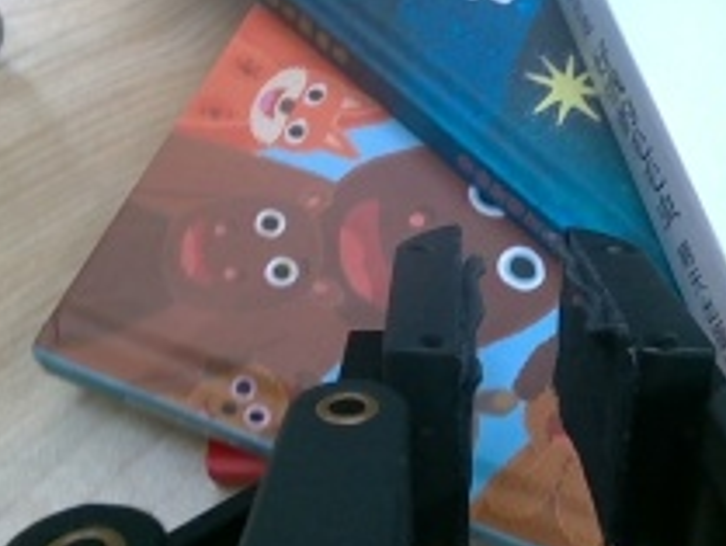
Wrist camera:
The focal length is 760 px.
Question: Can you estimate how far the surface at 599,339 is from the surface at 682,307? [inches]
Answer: 0.4 inches.

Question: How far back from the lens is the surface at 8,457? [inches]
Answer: 5.4 inches.

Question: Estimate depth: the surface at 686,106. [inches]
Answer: 5.0 inches.

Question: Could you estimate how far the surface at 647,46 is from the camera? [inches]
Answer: 5.2 inches.

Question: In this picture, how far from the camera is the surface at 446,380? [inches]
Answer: 3.0 inches.

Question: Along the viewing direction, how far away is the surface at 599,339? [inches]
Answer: 3.3 inches.

